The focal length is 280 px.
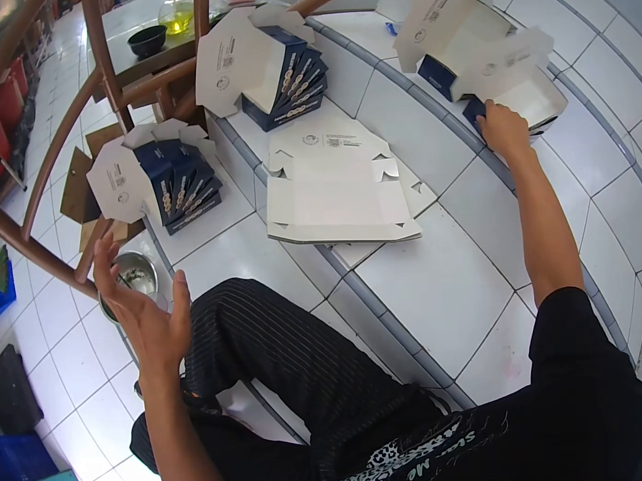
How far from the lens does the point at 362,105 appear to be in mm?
650

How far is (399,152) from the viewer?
64.5cm

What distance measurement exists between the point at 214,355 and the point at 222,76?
1.855 ft

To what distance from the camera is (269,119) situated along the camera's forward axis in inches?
23.63

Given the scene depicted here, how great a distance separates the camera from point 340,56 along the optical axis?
0.60 m

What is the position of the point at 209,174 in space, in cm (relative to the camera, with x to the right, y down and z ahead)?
(-26.8, -15.4, 62.1)

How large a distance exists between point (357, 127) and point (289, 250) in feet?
1.17

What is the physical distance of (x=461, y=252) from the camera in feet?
1.94

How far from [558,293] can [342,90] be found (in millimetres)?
671

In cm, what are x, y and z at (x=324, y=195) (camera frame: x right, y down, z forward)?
(0.6, -9.0, 56.3)

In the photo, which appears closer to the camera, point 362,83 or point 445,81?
point 445,81

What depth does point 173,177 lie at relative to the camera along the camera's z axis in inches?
21.08

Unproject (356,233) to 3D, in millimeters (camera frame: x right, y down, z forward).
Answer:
(66, -13, 517)

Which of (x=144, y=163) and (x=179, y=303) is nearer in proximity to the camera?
(x=179, y=303)

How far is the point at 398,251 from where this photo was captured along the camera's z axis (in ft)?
1.82

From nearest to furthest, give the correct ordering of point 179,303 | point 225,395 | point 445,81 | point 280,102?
1. point 179,303
2. point 445,81
3. point 280,102
4. point 225,395

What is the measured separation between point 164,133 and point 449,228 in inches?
27.61

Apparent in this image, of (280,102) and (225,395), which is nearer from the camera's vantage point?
(280,102)

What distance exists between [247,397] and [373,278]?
544 mm

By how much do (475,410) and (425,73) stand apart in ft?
2.07

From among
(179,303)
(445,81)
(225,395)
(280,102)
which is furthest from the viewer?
(225,395)

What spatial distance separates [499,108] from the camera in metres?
0.38

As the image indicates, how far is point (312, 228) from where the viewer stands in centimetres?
51.1
